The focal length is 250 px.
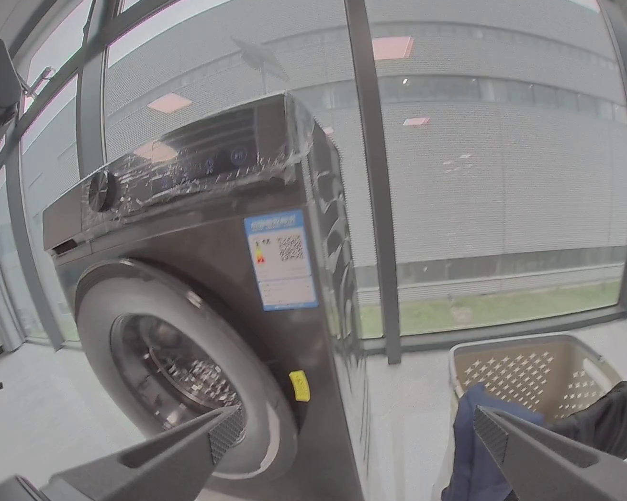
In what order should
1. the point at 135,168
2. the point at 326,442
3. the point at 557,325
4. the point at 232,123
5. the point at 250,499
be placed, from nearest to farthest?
the point at 232,123, the point at 135,168, the point at 326,442, the point at 250,499, the point at 557,325

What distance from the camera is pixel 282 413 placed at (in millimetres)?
288

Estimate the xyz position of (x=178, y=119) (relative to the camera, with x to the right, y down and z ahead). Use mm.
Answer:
(-641, -621, 1066)

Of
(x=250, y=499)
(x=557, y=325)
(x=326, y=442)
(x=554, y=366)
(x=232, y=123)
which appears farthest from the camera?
(x=557, y=325)

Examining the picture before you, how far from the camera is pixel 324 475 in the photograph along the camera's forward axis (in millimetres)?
363

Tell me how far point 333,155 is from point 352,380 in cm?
41.1

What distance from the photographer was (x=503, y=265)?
0.934 metres

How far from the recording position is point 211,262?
29.5cm

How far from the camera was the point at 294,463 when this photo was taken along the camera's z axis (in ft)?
1.204

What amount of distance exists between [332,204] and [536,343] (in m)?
0.599

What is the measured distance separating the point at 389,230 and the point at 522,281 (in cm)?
74.7

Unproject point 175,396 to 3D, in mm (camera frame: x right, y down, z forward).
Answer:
(-327, 319, 482)

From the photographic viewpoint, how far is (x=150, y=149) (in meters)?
0.285

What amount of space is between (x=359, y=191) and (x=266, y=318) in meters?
0.781

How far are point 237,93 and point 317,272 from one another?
3.481 ft

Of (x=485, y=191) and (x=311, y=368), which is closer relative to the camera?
(x=311, y=368)

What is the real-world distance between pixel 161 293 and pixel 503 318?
1.345m

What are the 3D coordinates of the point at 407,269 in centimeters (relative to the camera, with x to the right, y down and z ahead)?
(40.8, 7.9, 103.5)

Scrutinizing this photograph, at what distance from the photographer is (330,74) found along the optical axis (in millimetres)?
905

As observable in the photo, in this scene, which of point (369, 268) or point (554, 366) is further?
point (369, 268)

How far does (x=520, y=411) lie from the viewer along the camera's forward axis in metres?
0.266

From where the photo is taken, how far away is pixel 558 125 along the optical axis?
747mm
